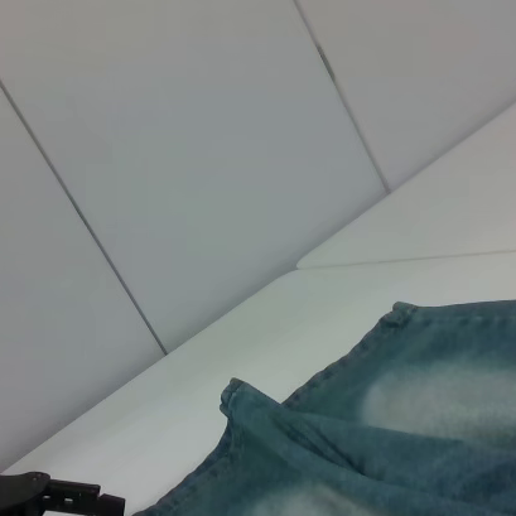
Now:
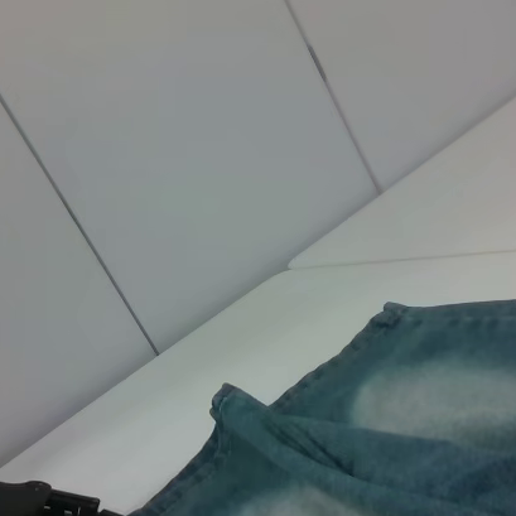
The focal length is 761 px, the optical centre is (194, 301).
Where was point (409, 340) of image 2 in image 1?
[419, 339]
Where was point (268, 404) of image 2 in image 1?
[277, 401]
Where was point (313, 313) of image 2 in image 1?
[322, 312]
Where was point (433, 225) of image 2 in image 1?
[442, 224]
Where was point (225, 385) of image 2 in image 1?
[233, 380]
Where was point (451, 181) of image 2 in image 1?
[459, 180]
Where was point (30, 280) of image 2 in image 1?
[40, 279]
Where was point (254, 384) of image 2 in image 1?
[263, 383]
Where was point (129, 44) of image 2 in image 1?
[138, 44]
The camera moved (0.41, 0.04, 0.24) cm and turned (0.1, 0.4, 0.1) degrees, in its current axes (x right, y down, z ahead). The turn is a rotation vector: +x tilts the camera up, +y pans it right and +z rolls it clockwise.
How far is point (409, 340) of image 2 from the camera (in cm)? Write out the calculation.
Match in image 1: (419, 339)
Lens distortion: small
With the camera's turn undone = (419, 339) rotated by (-0.1, -0.4, -0.1) degrees = (413, 340)
Parallax in x = 413 - 409 = 4 px, too small to triangulate
Estimated depth ≈ 58.6 cm
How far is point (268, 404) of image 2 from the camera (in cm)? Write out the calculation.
Match in image 1: (277, 401)
Lens distortion: small
With the camera's turn undone = (277, 401) rotated by (-0.1, -0.4, -0.1) degrees = (272, 402)
Parallax in x = 272 - 268 = 4 px, too small to triangulate
Estimated depth ≈ 62.7 cm
